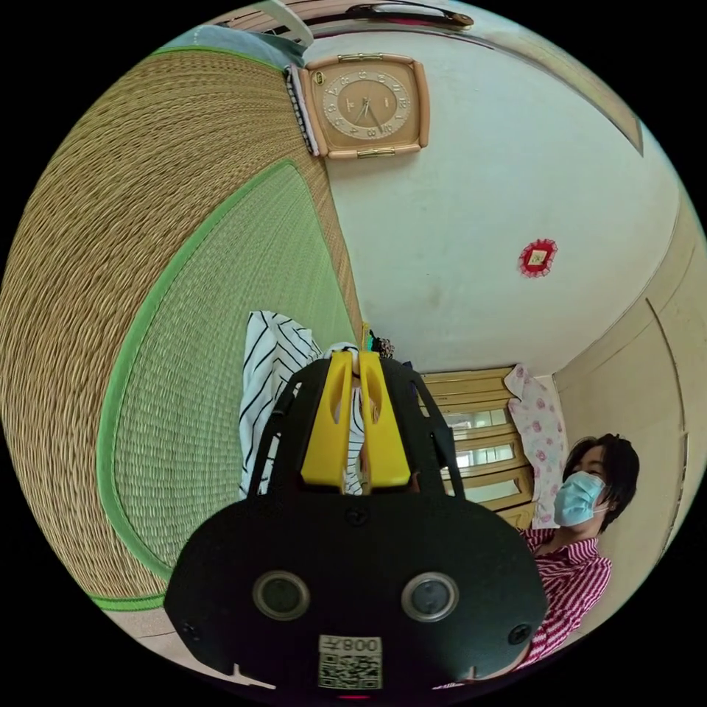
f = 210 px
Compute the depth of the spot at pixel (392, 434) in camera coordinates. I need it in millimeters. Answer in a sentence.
The depth of the spot at pixel (392, 434) is 75 millimeters.
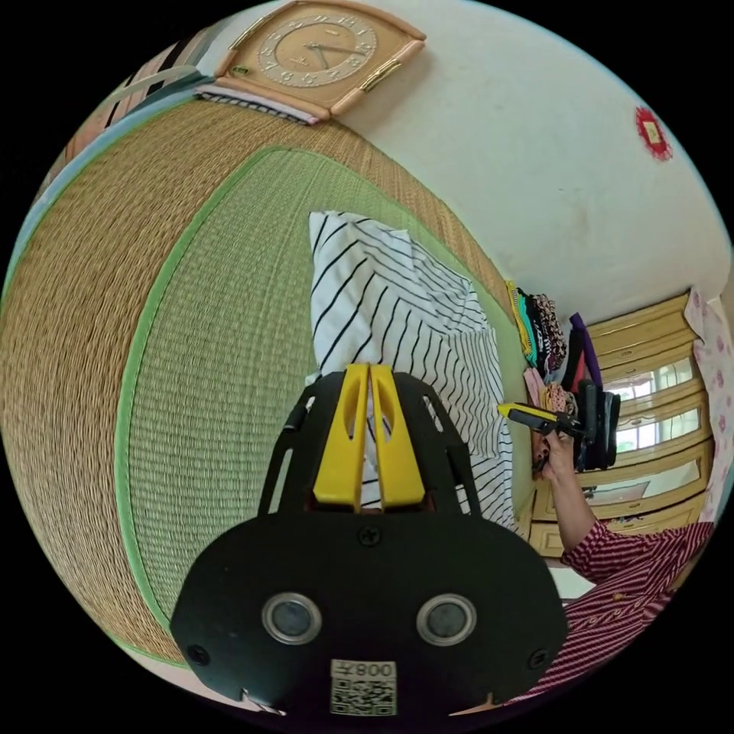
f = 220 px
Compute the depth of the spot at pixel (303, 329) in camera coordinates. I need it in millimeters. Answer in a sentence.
The depth of the spot at pixel (303, 329) is 189 millimeters.
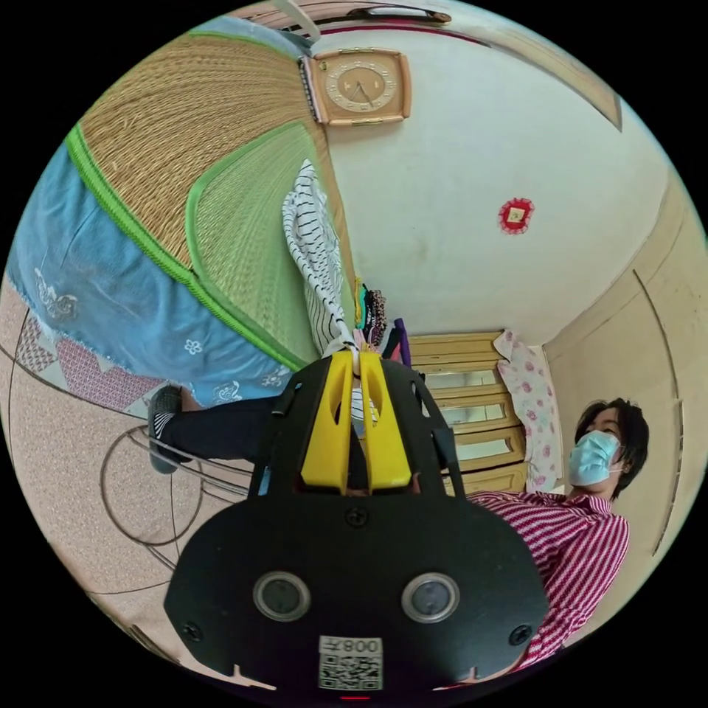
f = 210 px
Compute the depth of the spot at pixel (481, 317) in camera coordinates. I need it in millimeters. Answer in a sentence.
The depth of the spot at pixel (481, 317) is 1765 millimeters.
